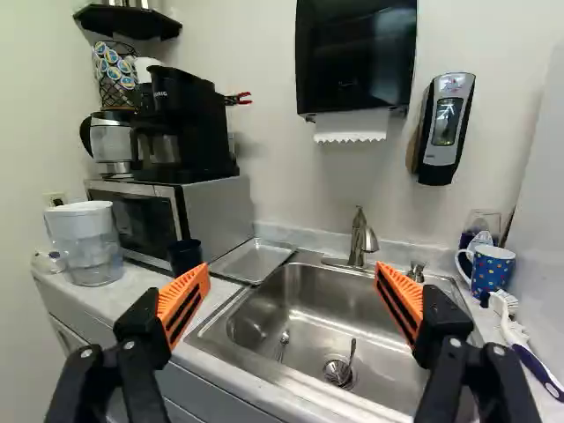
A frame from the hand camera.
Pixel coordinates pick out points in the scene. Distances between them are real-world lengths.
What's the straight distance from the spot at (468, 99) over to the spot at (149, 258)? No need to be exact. approx 111 cm
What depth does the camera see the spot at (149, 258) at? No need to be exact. 75 cm or so.
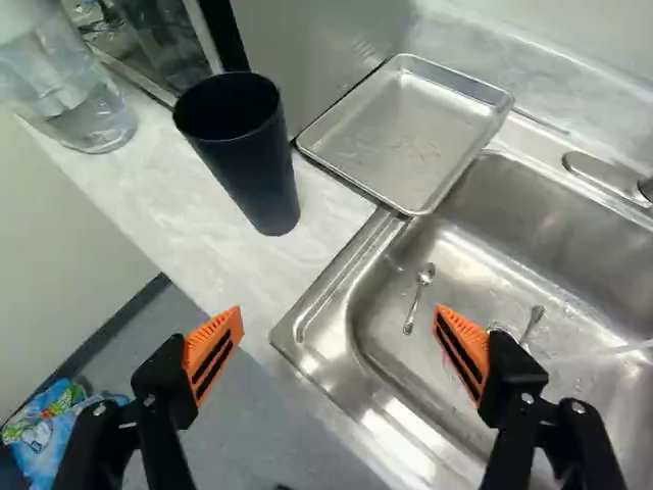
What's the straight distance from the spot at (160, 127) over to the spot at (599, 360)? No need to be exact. approx 93 cm
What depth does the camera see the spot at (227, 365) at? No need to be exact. 103 cm or so.
